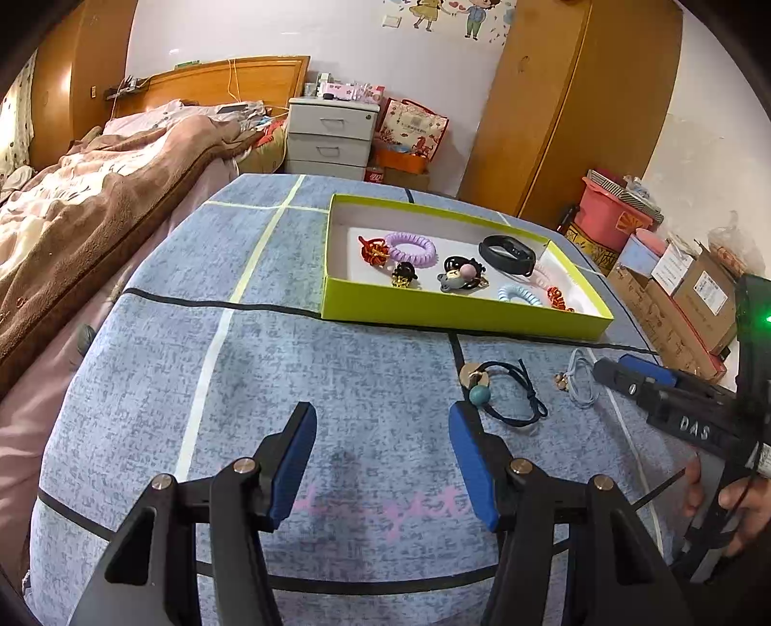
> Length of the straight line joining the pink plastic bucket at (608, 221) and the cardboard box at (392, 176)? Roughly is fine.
That's roughly 1.10 metres.
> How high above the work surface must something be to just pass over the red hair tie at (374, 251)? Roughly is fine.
Its top is 0.02 metres up.
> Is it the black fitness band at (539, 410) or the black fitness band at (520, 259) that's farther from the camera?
The black fitness band at (520, 259) is the more distant one.
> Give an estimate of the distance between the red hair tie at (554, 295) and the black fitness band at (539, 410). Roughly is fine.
Somewhere around 0.15 metres.
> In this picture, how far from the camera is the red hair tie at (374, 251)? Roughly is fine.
Estimated at 0.24 metres.
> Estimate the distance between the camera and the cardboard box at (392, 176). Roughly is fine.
Approximately 1.45 metres.
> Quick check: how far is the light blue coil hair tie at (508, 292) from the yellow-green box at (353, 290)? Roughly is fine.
Roughly 0.16 metres in a straight line.
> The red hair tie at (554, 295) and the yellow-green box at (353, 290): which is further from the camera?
I'd go with the red hair tie.
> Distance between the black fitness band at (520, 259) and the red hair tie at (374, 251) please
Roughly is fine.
Around 0.15 metres, point to point.
